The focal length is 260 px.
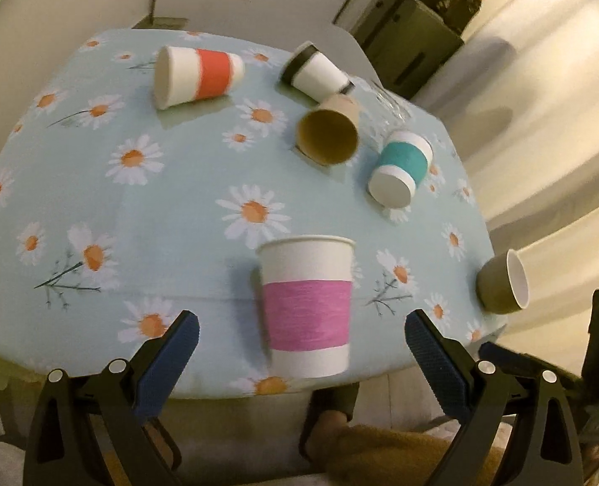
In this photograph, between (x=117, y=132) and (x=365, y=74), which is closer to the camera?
(x=117, y=132)

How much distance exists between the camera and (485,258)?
379 mm

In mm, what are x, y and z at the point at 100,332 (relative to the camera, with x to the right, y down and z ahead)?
(-150, 67, 143)

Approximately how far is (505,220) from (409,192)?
0.691m

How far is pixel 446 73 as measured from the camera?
801 millimetres

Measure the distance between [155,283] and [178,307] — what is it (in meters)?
0.026

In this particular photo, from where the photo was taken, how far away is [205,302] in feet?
0.613

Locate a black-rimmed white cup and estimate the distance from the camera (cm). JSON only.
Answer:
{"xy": [317, 74], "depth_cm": 28.8}

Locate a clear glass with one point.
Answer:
[386,105]

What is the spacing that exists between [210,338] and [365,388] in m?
0.624

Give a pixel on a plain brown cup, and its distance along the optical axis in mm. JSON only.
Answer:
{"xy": [330, 132], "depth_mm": 270}

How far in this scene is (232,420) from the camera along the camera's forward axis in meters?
0.484

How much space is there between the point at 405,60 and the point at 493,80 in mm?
390

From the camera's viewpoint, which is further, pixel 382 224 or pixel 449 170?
pixel 449 170

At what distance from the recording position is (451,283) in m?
0.310

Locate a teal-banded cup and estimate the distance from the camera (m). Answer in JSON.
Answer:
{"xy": [403, 166], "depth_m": 0.266}

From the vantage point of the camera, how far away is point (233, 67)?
0.232m

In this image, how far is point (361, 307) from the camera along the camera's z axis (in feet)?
0.789

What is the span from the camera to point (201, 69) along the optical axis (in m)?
0.206

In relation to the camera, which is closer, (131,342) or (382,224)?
(131,342)

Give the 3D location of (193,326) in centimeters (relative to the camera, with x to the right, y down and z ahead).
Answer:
(-4.7, 3.7, 10.4)

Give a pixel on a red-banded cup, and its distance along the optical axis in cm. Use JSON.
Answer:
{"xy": [197, 76], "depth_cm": 20.6}
